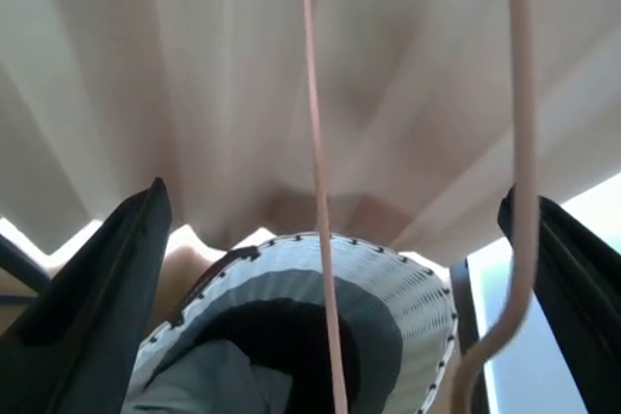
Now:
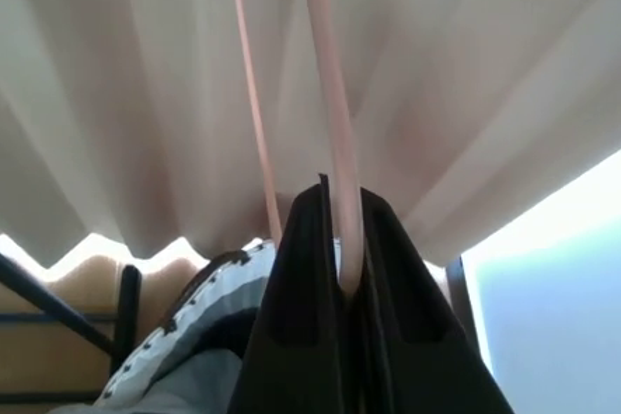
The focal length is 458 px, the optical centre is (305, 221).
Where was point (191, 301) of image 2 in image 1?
[200, 295]
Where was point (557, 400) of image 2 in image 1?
[555, 408]
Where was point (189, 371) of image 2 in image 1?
[192, 362]
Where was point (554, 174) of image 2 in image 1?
[567, 183]
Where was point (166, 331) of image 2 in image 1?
[173, 325]
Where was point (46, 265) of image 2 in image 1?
[48, 251]
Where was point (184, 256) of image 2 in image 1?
[188, 243]
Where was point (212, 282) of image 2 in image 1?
[221, 277]
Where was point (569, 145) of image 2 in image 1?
[586, 155]
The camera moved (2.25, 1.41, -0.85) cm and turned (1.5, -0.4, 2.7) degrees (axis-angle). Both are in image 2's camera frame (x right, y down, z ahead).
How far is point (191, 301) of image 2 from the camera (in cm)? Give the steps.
In image 1: (200, 295)
Lens distortion: small
Without the rotation = (200, 295) rotated by (-1.5, 0.4, -2.7) degrees = (207, 312)
Shift in x = 207 − 191 = 16 px
Pixels from centre = 207 − 305 = -98 px
Depth = (focal length × move right − pixels from centre × move ahead) / shift = (458 × 2.25 − (-98) × (-0.85)) / 16 = (1030.5 − 83.3) / 16 = 947.2 / 16 = 59.2 cm
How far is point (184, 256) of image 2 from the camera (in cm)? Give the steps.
In image 1: (188, 243)
Lens distortion: small
Without the rotation = (188, 243) rotated by (-1.5, 0.4, -2.7) degrees = (193, 260)
Shift in x = 193 − 184 = 9 px, too small to triangulate
Depth ≈ 104.5 cm
